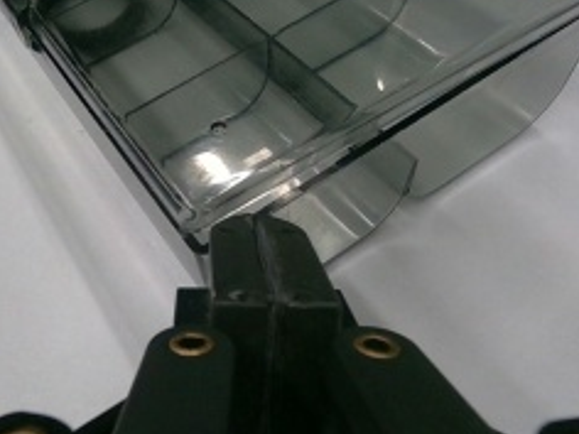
the surface at [371, 266] to the surface at [349, 155] straight line: 2 inches
depth of the surface at [276, 91]: 7 inches
deeper of the surface at [251, 138] and the surface at [467, 290]: The surface at [251, 138]
farther one between the surface at [349, 155] and the surface at [133, 329]: The surface at [133, 329]
